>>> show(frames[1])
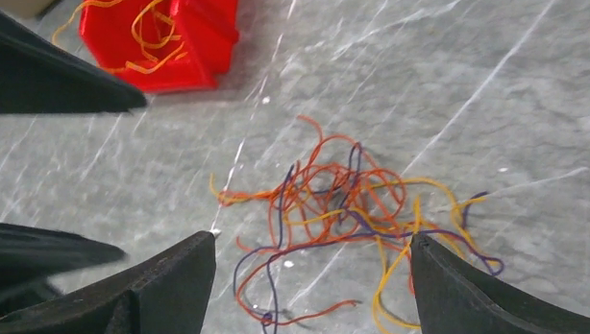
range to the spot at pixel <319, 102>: 34 centimetres.
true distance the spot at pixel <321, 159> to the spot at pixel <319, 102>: 5 centimetres.
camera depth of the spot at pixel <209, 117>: 40 centimetres.
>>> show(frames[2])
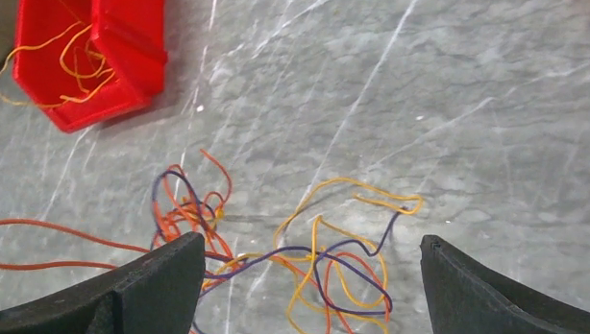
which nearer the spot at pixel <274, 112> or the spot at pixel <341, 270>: The spot at pixel <341, 270>.
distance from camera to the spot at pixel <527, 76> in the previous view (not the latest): 27 centimetres.
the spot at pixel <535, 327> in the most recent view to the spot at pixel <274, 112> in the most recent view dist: 29 centimetres.
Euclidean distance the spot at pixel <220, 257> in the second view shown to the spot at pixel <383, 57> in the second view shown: 20 centimetres.
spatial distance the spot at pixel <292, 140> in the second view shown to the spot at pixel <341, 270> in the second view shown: 11 centimetres.
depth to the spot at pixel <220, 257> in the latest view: 34 centimetres.
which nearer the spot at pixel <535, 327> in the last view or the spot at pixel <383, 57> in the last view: The spot at pixel <535, 327> in the last view.
